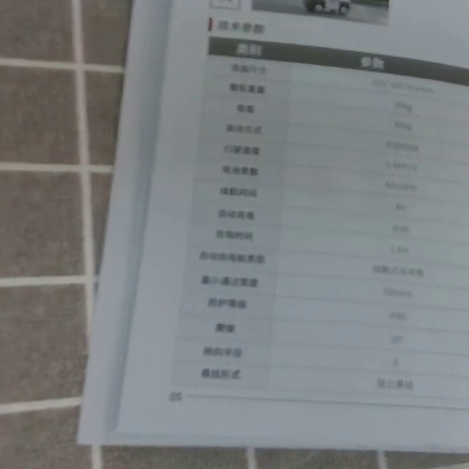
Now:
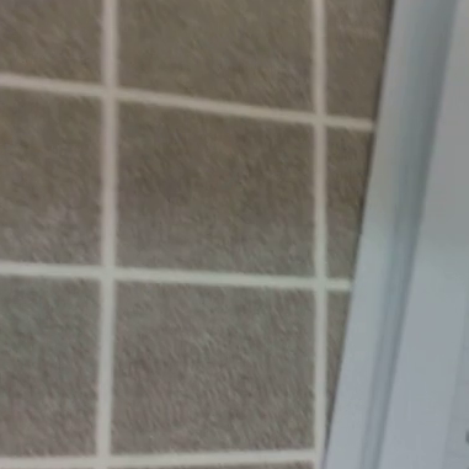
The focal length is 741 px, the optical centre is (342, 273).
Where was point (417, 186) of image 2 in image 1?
[155, 105]
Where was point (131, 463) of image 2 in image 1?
out of view
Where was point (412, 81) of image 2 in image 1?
[148, 43]
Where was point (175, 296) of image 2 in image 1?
out of view
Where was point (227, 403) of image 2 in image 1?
[15, 245]
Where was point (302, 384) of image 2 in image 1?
[75, 234]
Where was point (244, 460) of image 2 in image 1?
[31, 283]
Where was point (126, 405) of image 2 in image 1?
out of view
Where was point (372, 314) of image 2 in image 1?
[127, 187]
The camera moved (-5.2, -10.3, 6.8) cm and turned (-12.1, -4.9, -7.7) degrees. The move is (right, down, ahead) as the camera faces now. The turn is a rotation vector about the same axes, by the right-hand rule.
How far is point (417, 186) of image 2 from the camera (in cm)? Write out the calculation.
Same point in image 1: (155, 105)
Lens distortion: small
Without the rotation = (155, 105) rotated by (12.1, 4.9, 7.7) degrees = (246, -87)
Shift in y = -87 - 186 = -273 px
Pixels from centre = -87 - 273 = -360 px
Depth = (focal length * move down - pixels from centre * move ahead) / shift = (741 * (-10.3) - (-360) * 6.8) / (-273) = (-7632.3 - (-2448)) / (-273) = -5184.3 / (-273) = 19.0 cm
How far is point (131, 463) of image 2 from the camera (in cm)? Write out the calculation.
Same point in image 1: out of view, so can't triangulate
Depth ~ 16.5 cm
